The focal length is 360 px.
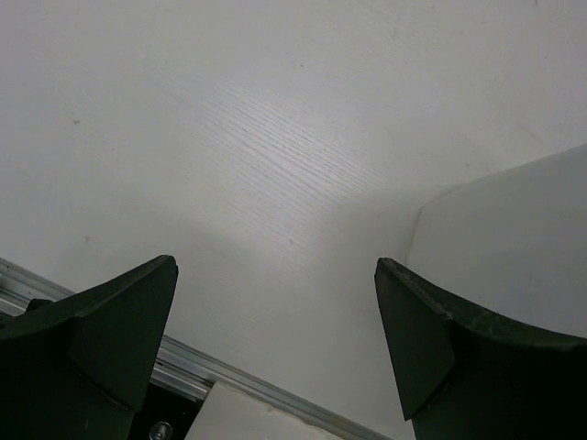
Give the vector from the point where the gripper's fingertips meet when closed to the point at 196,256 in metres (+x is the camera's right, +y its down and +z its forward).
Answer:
(-0.079, 0.014, 0.190)

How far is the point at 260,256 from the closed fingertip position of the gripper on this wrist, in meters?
0.204

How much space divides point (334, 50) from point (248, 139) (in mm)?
131

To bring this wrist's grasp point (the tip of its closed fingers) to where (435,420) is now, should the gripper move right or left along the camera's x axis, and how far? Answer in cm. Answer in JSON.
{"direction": "right", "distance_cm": 4.3}

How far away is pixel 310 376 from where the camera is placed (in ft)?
1.187

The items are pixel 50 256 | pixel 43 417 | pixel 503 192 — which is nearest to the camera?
pixel 43 417

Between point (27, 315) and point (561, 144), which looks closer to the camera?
point (27, 315)

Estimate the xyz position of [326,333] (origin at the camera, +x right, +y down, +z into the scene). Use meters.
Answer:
(0.040, 0.112, 0.365)

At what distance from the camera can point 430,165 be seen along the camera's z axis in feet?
1.286

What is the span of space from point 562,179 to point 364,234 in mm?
183

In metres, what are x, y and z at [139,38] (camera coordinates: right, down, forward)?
(-0.136, -0.171, 0.329)

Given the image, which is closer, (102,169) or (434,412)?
(434,412)

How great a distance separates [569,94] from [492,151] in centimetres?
13.2

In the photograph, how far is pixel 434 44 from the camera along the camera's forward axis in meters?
0.393

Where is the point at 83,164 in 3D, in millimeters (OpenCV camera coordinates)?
(-182, -53, 319)

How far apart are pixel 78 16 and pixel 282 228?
0.266 metres

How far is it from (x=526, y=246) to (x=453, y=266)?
0.076 meters

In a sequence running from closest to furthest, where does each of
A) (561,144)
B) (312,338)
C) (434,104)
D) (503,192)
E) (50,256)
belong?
(503,192)
(50,256)
(312,338)
(434,104)
(561,144)

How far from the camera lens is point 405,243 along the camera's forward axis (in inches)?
15.15

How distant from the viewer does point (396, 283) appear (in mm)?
120

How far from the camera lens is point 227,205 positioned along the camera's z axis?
34.5 cm

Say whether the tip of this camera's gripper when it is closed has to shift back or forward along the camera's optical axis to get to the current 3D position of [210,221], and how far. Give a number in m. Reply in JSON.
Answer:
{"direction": "forward", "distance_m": 0.192}

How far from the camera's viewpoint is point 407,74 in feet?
1.268

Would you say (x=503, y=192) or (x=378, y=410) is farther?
(x=378, y=410)

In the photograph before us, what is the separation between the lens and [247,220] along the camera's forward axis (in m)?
0.349

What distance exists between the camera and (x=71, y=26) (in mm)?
317

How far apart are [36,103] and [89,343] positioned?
0.312 meters
